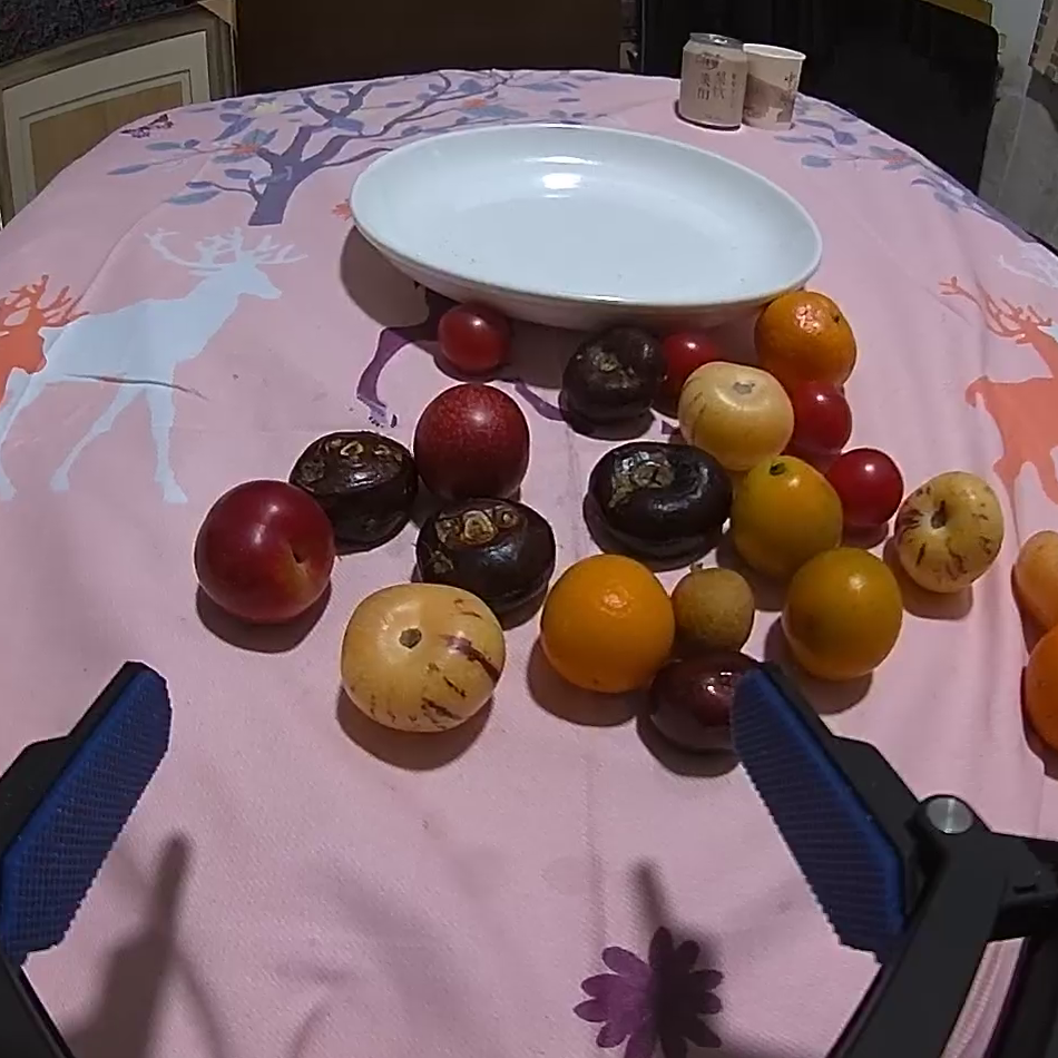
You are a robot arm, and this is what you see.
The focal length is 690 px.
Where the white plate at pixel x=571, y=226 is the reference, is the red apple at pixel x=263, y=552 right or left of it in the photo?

left

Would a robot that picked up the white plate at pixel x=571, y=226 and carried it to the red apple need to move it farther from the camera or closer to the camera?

closer

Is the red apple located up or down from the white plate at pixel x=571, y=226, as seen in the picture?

down

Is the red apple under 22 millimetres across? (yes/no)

no

